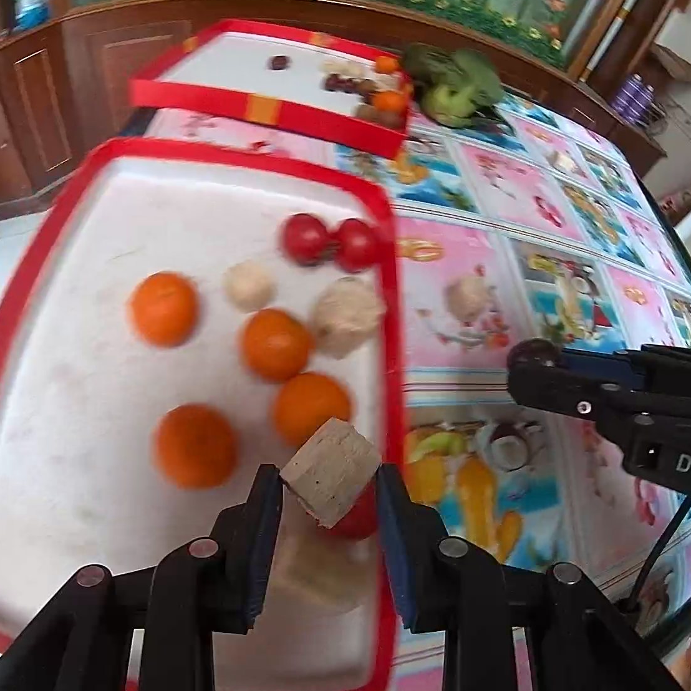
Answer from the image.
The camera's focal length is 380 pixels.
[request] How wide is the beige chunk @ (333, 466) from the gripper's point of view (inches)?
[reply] 1.1in.
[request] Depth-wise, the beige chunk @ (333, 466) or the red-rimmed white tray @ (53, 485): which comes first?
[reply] The beige chunk.
